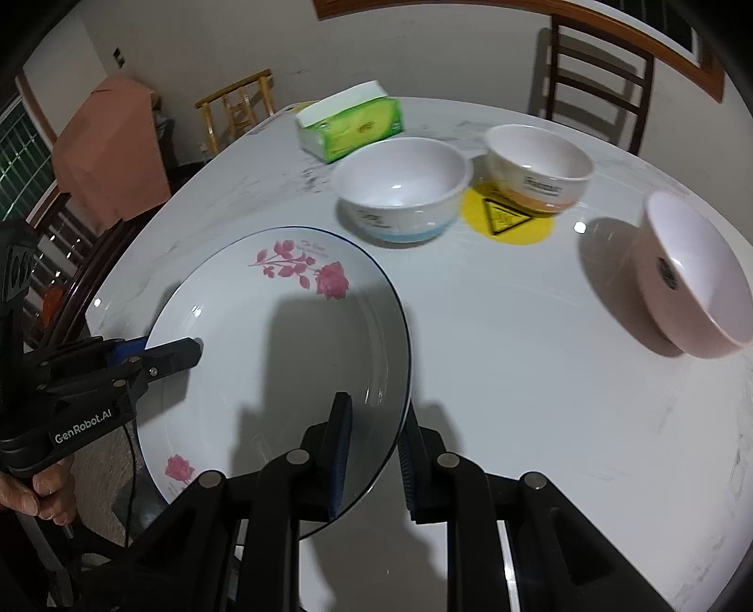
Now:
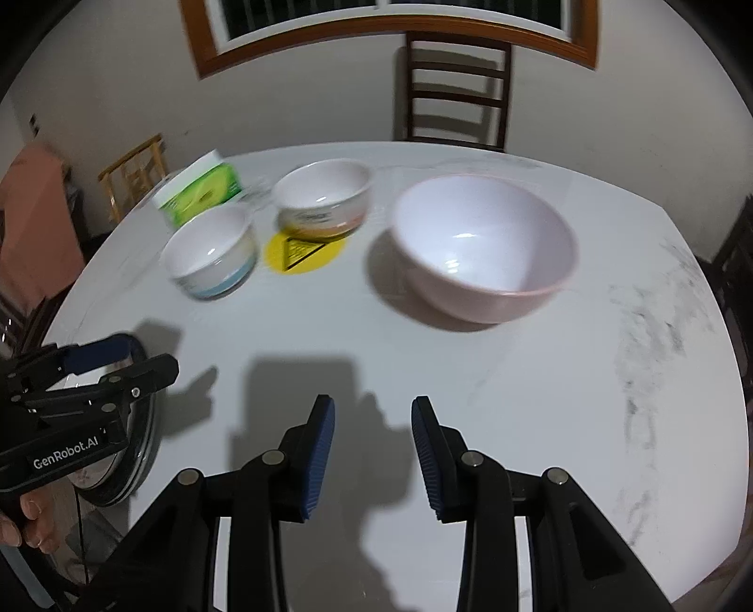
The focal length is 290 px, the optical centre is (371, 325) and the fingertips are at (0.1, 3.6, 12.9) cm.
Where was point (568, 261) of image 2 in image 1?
[750, 321]
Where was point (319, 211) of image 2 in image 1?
[550, 182]
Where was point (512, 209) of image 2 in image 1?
[705, 243]
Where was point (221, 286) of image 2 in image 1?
[422, 234]
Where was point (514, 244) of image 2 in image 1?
[705, 278]
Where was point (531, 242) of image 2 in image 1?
[714, 280]
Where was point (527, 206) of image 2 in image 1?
[717, 246]
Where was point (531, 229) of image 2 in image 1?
[717, 268]
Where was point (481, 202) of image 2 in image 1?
[685, 228]
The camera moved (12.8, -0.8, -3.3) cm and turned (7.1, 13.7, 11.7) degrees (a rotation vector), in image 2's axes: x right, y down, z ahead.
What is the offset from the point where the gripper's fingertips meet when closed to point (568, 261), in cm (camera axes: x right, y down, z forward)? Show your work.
In image 1: (750, 321)
Lens distortion: too large to triangulate
Estimated depth ≈ 18.2 cm
Right of the camera ≈ 15.2 cm
Down from the camera ≈ -4.9 cm
Offset = (right, down, depth) - fingertips = (15.2, -4.9, 18.2) - (0.1, 3.6, 12.9) = (15.1, -8.5, 5.3) cm
Would closing now pinch that exact spot? no
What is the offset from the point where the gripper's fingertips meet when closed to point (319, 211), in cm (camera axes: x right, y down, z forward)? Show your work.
In image 1: (550, 182)
Lens distortion: too large to triangulate
Estimated depth ≈ 26.2 cm
Right of the camera ≈ -5.0 cm
Down from the camera ≈ -11.1 cm
Offset = (right, down, depth) - fingertips = (-5.0, -11.1, 26.2) - (0.1, 3.6, 12.9) = (-5.1, -14.7, 13.3) cm
Would closing now pinch that exact spot? no
